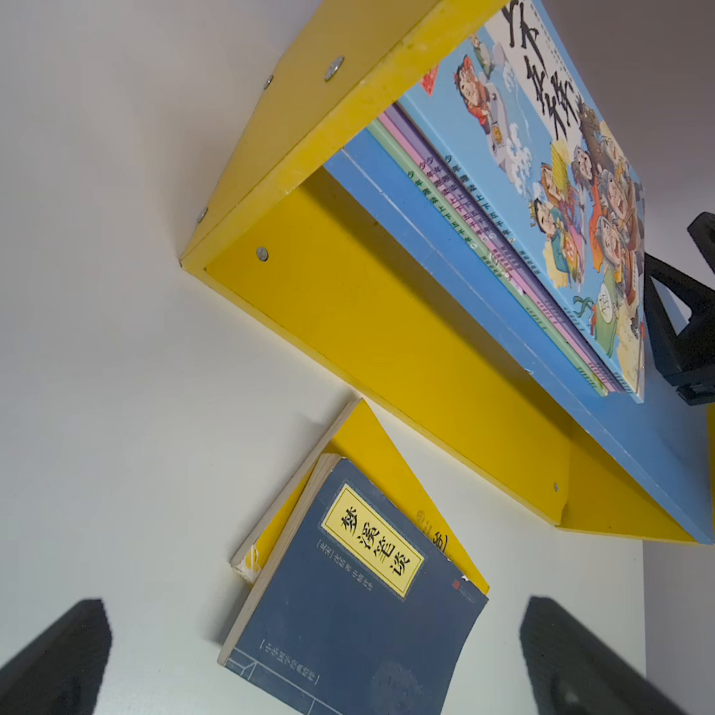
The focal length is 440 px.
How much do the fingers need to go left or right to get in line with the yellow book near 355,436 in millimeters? Seen from the wrist camera, the yellow book near 355,436 is offset from the fingertips by 32 mm to the right.
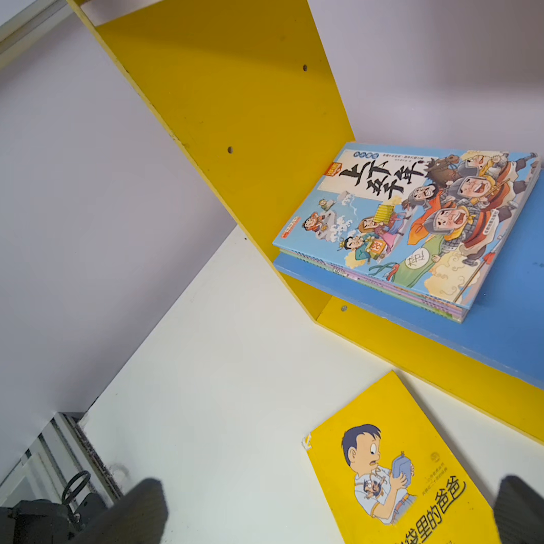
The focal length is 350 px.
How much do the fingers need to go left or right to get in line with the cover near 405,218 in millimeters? Seen from the wrist camera, the cover near 405,218 is offset from the fingertips by 79 mm to the right.
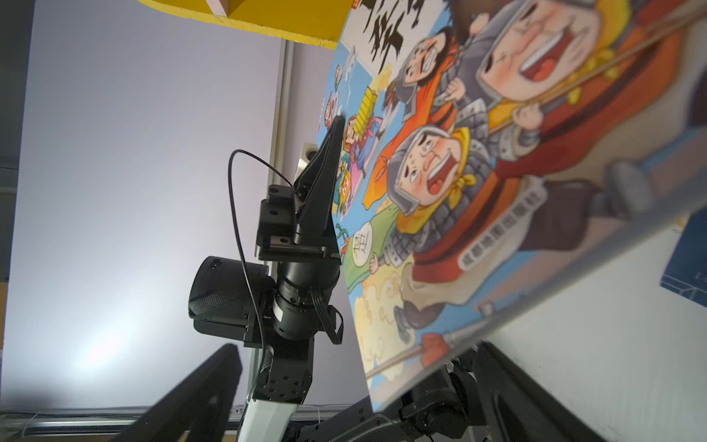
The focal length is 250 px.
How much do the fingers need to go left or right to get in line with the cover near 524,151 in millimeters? Seen from the wrist camera, the cover near 524,151 is offset from the fingertips by 41 mm to the right.
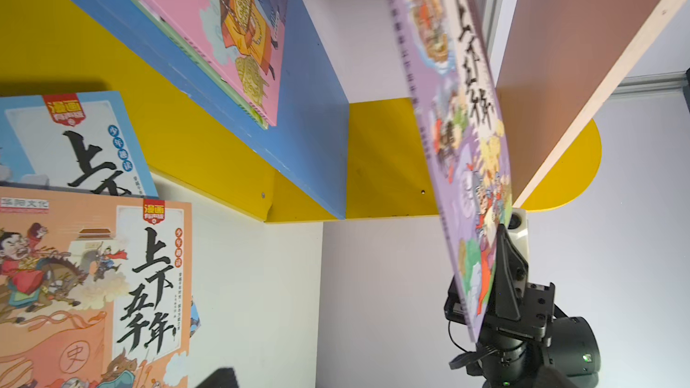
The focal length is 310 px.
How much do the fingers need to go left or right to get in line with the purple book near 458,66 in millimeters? Seen from the wrist camera, the purple book near 458,66 is offset from the fingertips by 43 mm to the right.
